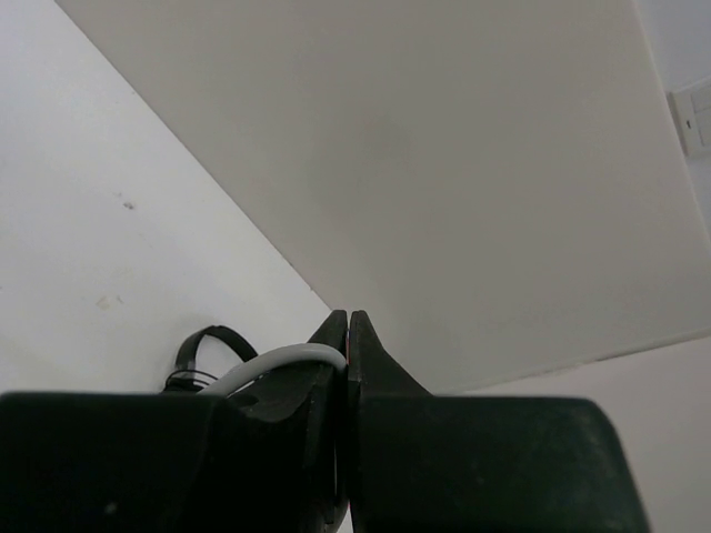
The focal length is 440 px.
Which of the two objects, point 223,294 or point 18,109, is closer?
point 18,109

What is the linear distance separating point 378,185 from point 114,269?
331 millimetres

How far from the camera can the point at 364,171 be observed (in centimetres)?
57.6

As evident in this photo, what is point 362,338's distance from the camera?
0.369ft

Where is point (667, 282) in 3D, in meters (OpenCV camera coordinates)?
(0.399, 0.025, 0.571)

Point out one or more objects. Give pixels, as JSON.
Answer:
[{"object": "thin grey cable", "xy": [283, 358]}]

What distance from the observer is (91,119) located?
515mm

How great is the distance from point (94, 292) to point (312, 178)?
0.298 meters

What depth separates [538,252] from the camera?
23.20 inches

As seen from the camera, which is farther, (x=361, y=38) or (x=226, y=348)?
(x=226, y=348)

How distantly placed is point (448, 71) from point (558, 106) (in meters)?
0.124

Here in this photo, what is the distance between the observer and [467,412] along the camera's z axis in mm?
33

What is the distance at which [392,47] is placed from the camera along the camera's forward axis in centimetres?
46.8

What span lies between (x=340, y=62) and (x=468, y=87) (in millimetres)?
146

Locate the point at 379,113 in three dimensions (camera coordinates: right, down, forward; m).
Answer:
(0.017, -0.179, 0.520)

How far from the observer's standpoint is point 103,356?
43.7cm

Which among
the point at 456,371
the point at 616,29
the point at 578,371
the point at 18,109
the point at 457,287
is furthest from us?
the point at 456,371

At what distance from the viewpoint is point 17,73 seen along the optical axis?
18.19 inches
